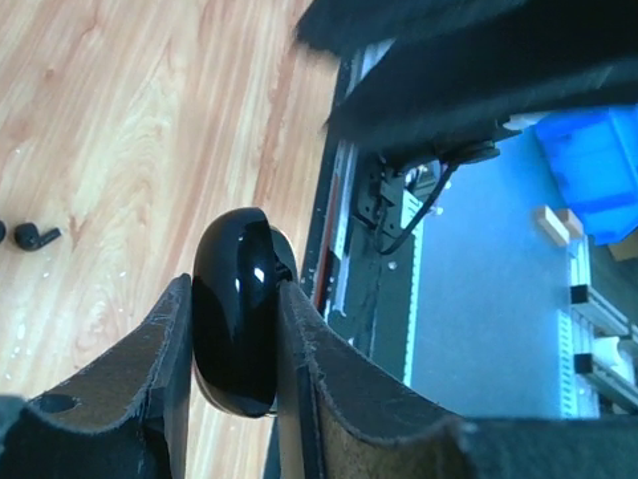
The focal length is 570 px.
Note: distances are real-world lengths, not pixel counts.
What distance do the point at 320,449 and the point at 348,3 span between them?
0.089m

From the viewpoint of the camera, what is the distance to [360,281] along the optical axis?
571mm

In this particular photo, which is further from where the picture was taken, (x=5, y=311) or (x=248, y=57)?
(x=248, y=57)

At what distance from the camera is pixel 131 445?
5.7cm

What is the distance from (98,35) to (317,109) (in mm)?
240

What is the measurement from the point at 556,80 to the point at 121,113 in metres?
0.340

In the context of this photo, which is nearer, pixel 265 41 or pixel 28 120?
pixel 28 120

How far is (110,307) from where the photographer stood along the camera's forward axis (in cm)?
37.4

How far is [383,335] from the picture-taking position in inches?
22.79

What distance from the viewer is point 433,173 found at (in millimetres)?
703

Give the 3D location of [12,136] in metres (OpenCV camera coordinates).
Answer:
(-0.198, -0.067, 0.346)

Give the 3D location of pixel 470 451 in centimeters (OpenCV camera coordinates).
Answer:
(0.9, 1.3, 3.8)

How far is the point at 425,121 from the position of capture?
0.148m

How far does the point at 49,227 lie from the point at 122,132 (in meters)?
0.096

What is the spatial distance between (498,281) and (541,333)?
118 millimetres

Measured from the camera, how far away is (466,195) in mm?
764

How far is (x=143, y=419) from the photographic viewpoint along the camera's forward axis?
6.8 cm

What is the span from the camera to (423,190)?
27.04 inches

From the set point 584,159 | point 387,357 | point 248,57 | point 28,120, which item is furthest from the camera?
point 584,159

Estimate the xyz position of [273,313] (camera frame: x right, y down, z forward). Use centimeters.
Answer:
(-1.1, 1.8, 13.7)

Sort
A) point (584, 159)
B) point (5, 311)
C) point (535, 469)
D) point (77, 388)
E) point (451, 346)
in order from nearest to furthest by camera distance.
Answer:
point (535, 469) → point (77, 388) → point (5, 311) → point (451, 346) → point (584, 159)

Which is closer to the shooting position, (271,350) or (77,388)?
(77,388)

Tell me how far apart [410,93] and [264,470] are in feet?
1.202
